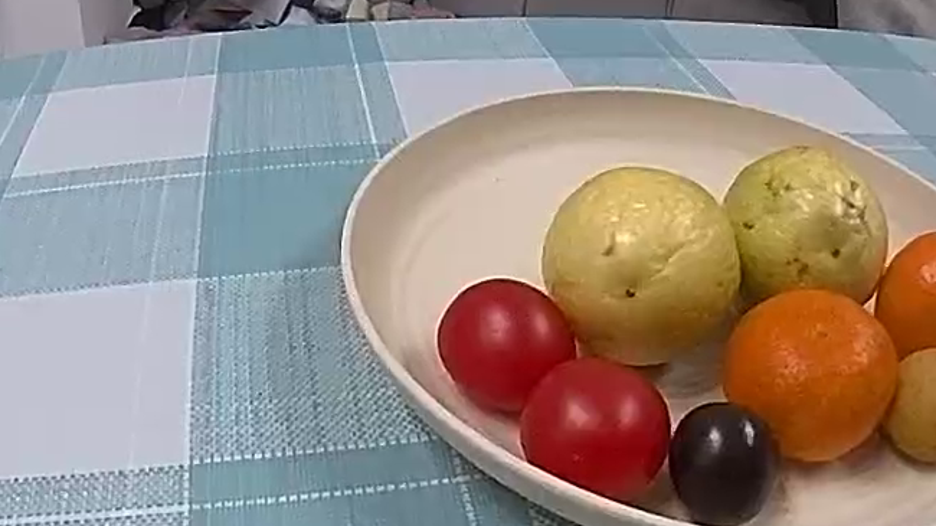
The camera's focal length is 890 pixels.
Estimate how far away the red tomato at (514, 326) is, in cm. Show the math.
Physical size ≈ 2.8 cm
Edges: (457, 384), (546, 295)
Size in pixels = sqrt((546 - 457)^2 + (384 - 295)^2) = 126 px
Depth = focal length * physical size / size in pixels = 890 * 2.8 / 126 = 19.8 cm
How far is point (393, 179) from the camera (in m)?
0.249
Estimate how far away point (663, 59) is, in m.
0.401
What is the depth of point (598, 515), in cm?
15.9
